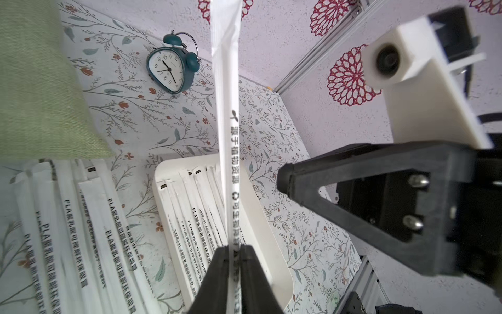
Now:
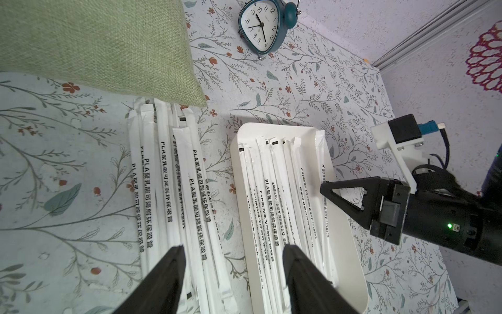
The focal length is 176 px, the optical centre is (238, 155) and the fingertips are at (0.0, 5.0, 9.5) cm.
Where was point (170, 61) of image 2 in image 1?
[61, 122]
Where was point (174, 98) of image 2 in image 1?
[72, 155]
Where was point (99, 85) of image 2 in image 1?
out of view
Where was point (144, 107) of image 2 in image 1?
[37, 167]
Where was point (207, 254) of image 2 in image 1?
[136, 305]
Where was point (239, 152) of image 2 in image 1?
[159, 189]
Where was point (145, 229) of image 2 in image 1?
[51, 307]
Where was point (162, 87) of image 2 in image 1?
[54, 148]
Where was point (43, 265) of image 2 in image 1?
out of view
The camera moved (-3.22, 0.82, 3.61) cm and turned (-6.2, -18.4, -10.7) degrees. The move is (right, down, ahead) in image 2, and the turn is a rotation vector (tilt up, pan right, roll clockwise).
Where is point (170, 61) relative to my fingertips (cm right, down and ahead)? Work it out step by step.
In image 1: (61, 122)
Lens distortion: small, but non-square pixels can throw off triangulation
Depth by eye ≈ 15.9 cm
Right of the camera ≈ -6.1 cm
Down from the camera ≈ -8.0 cm
From the fingertips = (right, down, depth) − fingertips = (-6.1, -8.0, 15.9) − (0.0, 5.0, 9.5) = (-6.1, -13.0, 6.4) cm
Is that point where the fingertips would close? no
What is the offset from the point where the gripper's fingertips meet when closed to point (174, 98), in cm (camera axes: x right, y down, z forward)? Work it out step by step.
In image 1: (72, 155)
Lens distortion: small, but non-square pixels can throw off triangulation
Depth by eye ≈ 17.7 cm
Right of the camera ≈ -6.5 cm
Down from the camera ≈ -5.4 cm
From the fingertips = (right, down, depth) − fingertips = (-6.5, -5.4, 17.7) − (0.0, 5.0, 9.5) = (-6.5, -10.4, 8.2) cm
Is that point where the fingertips would close? no
